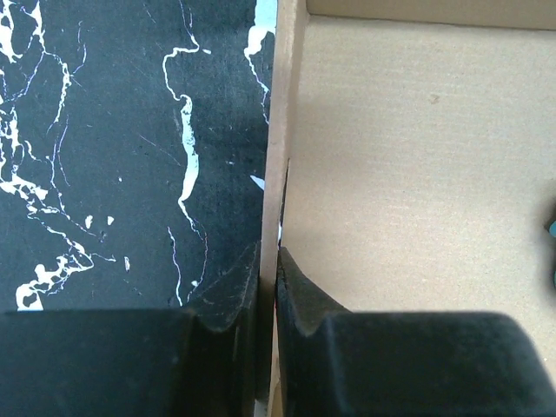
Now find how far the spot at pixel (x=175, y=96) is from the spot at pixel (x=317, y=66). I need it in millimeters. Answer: 64 millimeters
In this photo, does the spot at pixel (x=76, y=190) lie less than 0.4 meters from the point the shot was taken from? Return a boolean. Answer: true
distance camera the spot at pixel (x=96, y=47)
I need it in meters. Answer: 0.151 meters
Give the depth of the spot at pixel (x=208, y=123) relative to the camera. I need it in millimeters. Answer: 154 millimeters
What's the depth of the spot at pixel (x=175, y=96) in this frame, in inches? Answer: 6.0 inches
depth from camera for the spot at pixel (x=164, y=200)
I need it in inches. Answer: 6.5 inches
